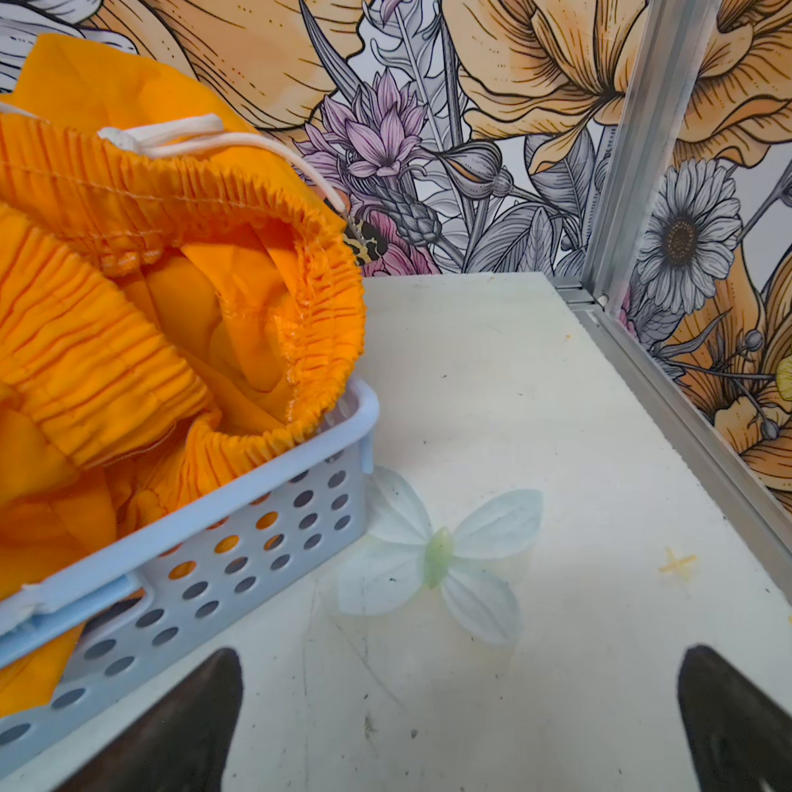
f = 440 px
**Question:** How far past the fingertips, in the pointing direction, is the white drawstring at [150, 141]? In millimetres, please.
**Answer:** Around 153 millimetres to go.

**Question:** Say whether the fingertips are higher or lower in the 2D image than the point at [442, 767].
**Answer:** The fingertips are higher in the 2D image.

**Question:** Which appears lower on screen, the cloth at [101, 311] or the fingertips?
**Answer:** In the photo, the fingertips appear lower than the cloth at [101, 311].

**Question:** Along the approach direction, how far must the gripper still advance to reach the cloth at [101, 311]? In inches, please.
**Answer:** Approximately 3.4 inches.

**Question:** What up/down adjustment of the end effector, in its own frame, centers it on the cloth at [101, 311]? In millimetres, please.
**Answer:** The gripper should go 51 millimetres up.

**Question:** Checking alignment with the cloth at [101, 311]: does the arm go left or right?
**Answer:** Easy: left.

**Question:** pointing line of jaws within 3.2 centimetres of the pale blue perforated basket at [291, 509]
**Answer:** no

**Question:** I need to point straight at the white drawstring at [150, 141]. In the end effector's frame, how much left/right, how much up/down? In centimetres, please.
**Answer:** Shift 12.7 centimetres left and 10.1 centimetres up.

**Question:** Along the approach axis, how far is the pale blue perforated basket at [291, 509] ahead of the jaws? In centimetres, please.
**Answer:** Around 7.7 centimetres forward.

